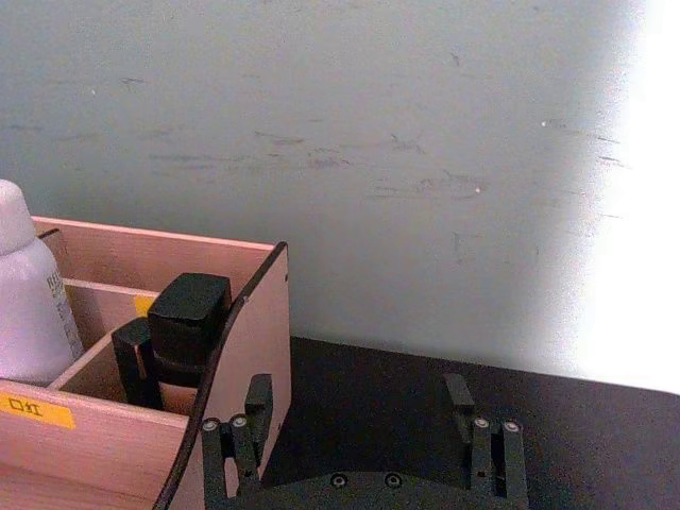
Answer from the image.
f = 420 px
[request] Depth estimate for the spot at [49, 236], please. Answer in cm.
[reply] The camera is 28.1 cm from the spot at [49, 236].
[request] Of the spot at [141, 143] and the spot at [536, 434], which is a longer way from the camera?
[reply] The spot at [141, 143] is further.
[request] How far is the spot at [154, 46] from where the picture was taken (cm)?
[reply] Roughly 31.6 cm from the viewpoint.
[request] The spot at [29, 160] and the spot at [642, 52]: distance (cm)?
[reply] Estimated: 49.5 cm.
[request] Find the distance between the spot at [642, 52] and the camera. Answer in cm.
[reply] I'd estimate 26.3 cm.
[request] How do the spot at [31, 21] and the spot at [29, 160] compare, which is closer to the camera?
[reply] The spot at [31, 21].
